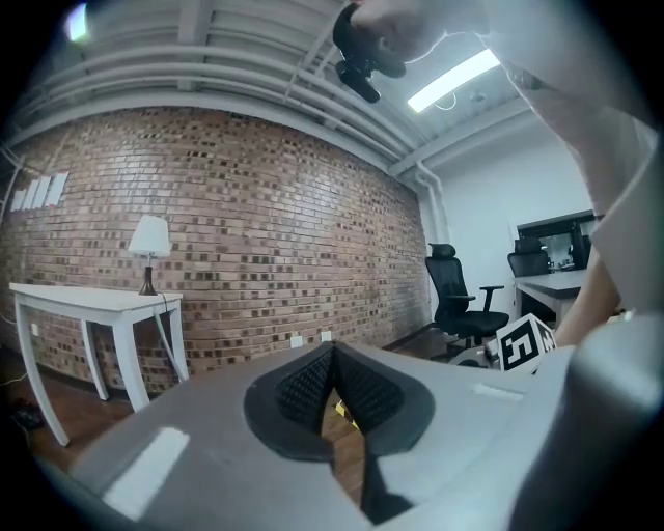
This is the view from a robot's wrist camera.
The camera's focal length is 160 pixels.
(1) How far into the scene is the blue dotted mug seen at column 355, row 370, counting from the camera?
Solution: Not visible
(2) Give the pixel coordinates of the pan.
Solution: No pan in view
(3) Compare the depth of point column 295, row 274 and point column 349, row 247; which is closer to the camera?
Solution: Point column 295, row 274
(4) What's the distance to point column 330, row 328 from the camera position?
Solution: ~124 cm
